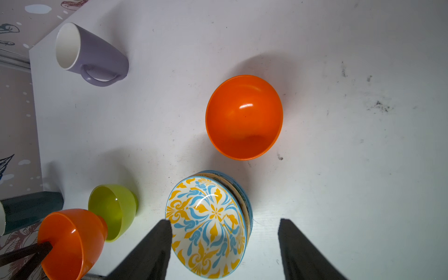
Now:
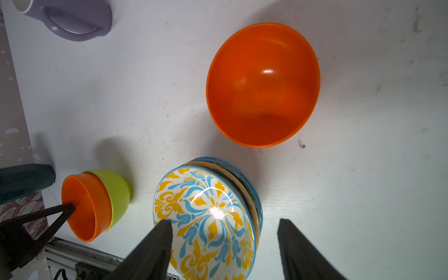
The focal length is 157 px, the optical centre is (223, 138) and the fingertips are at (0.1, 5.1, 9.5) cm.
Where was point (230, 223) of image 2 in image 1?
[227, 224]
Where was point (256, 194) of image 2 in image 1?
[246, 197]
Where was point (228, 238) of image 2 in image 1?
[226, 237]
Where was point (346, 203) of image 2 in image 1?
[318, 202]
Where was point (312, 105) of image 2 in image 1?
[280, 126]
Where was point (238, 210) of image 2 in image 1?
[234, 212]
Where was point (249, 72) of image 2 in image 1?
[236, 106]
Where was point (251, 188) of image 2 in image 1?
[242, 192]
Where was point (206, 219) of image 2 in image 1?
[207, 224]
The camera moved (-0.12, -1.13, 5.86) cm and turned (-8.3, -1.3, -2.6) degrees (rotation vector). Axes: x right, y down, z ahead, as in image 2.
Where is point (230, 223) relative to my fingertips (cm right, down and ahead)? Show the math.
Same point in image 1: (227, 224)
Lens distortion: small
Without the rotation = (227, 224) rotated by (8.3, 1.3, 2.6) degrees = (227, 197)
Shift in y = 197 − 223 = -26 px
Pixels from centre = 197 − 138 = 59 px
Depth = (focal length × move down − pixels from centre × move ahead) ÷ shift = (157 × (-1.13) − 59 × 5.86) ÷ (-26) = (-177.41 − 345.74) ÷ (-26) = -523.15 ÷ (-26) = 20.1 cm
Right of the camera ≈ 0.8 cm
Down from the camera ≈ 10.1 cm
From the fingertips = (right, down, depth) − fingertips = (0.8, 10.1, 20.1) − (0.1, 5.1, 9.5) = (0.7, 5.0, 10.6) cm
Is that point where the fingertips would close? no
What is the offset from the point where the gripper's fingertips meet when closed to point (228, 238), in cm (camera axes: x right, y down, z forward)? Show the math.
Same point in image 1: (226, 237)
Lens distortion: small
Without the rotation = (226, 237) rotated by (8.3, 1.3, 2.6) degrees = (226, 208)
Shift in y = 208 − 238 = -30 px
Pixels from centre = 208 − 138 = 70 px
Depth = (focal length × move down − pixels from centre × move ahead) ÷ shift = (157 × (-1.13) − 70 × 5.86) ÷ (-30) = (-177.41 − 410.2) ÷ (-30) = -587.61 ÷ (-30) = 19.6 cm
Right of the camera ≈ 0.5 cm
Down from the camera ≈ 11.6 cm
From the fingertips = (right, down, depth) − fingertips = (0.5, 11.6, 19.6) − (0.1, 5.1, 9.5) = (0.4, 6.5, 10.1) cm
Is that point where the fingertips would close? no
